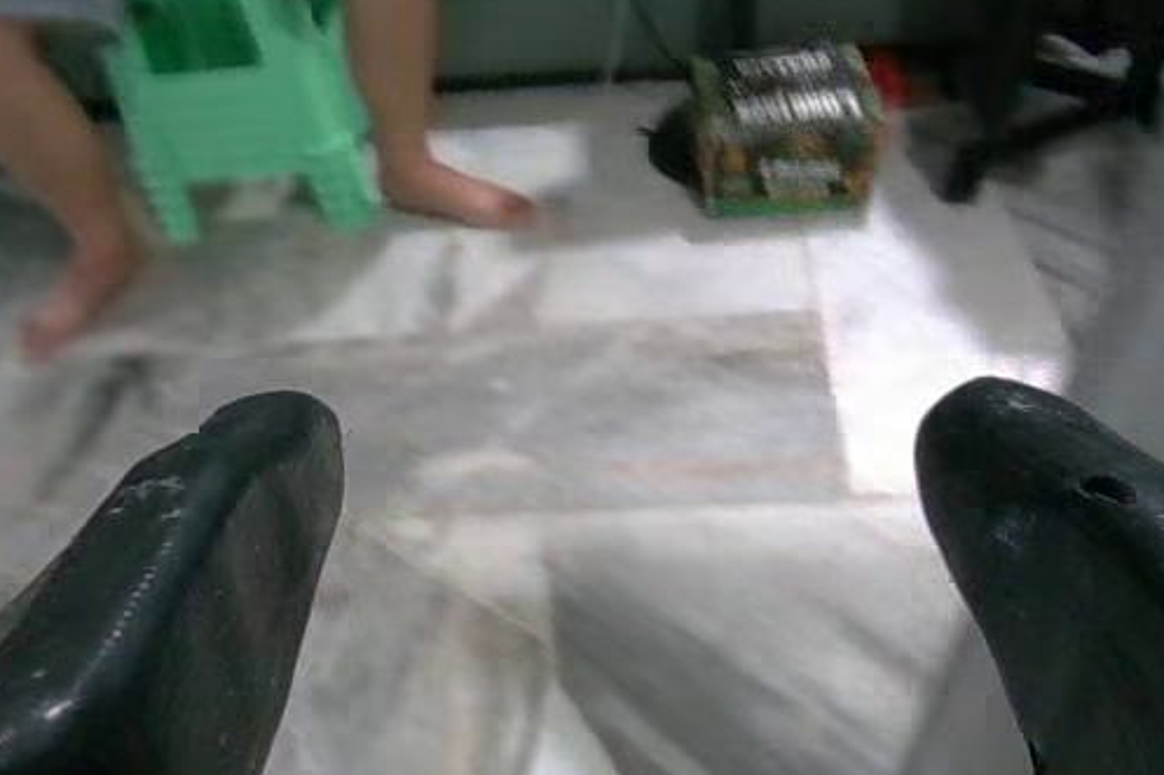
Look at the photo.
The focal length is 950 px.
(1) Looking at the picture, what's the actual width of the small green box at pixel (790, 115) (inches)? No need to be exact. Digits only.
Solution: 9
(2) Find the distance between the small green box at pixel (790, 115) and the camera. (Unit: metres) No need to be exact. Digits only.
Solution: 1.19
